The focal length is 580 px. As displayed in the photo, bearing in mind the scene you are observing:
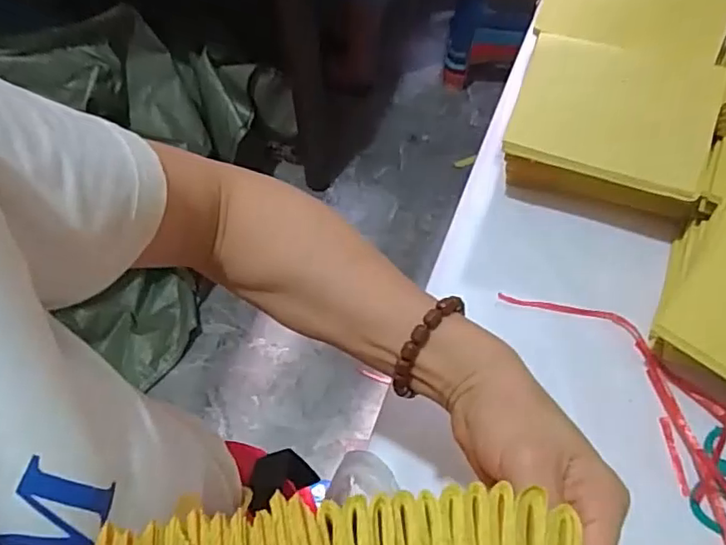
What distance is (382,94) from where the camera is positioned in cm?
176.0

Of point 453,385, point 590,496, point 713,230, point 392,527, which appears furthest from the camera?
point 713,230

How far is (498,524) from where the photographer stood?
17.2 centimetres

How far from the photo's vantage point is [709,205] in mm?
479

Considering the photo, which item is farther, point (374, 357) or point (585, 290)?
point (585, 290)

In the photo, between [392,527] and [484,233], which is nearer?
[392,527]

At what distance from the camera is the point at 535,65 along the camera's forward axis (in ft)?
1.87

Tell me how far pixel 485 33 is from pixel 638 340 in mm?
1374

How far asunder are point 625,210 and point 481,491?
1.404ft

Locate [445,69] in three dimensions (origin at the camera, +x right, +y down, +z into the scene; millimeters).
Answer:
(253, -612, 1833)

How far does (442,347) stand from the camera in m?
0.28

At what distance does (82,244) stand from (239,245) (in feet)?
0.32

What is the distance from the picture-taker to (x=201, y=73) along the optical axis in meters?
1.43

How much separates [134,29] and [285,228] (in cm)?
111.3

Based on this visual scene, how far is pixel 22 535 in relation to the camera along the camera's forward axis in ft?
0.56

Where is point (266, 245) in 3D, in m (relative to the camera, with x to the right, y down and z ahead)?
(-0.053, -0.014, 0.328)

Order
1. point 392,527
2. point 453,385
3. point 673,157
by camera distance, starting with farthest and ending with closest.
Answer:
1. point 673,157
2. point 453,385
3. point 392,527

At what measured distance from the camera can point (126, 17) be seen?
1.24 meters

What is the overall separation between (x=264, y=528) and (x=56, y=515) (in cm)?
6.4

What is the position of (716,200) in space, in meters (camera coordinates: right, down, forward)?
(0.281, -0.056, 0.465)

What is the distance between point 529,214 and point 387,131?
1.26 m

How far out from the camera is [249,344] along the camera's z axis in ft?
4.76

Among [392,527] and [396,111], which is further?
[396,111]
